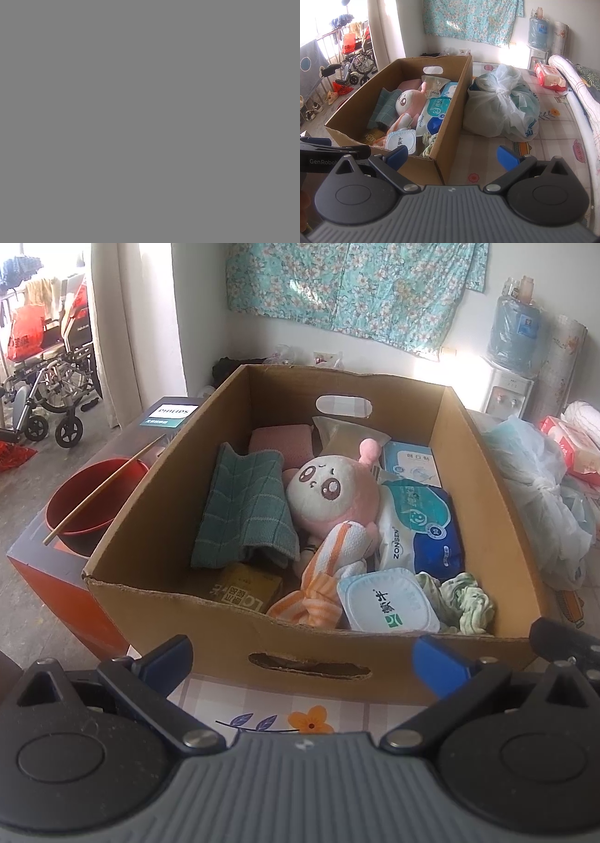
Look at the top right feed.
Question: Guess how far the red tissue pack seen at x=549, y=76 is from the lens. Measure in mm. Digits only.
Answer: 450

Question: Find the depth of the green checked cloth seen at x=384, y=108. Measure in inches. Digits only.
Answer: 14.2

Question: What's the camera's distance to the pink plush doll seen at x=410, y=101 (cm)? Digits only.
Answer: 34.5

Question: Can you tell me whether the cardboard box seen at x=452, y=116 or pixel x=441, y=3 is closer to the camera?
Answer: cardboard box seen at x=452, y=116

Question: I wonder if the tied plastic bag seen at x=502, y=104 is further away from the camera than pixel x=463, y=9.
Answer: no

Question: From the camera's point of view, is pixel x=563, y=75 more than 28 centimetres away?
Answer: yes

